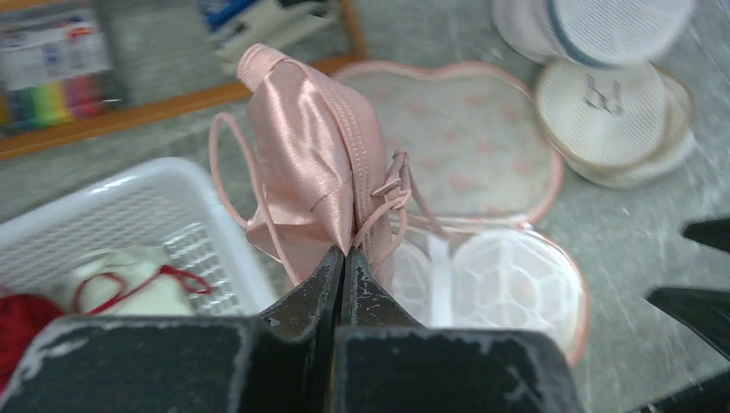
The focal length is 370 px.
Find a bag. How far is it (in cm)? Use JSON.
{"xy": [328, 191], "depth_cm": 14.1}
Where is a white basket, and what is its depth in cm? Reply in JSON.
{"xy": [151, 206], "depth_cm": 34.3}
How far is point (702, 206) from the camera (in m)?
0.461
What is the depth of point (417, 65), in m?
0.455
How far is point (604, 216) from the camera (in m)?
0.448
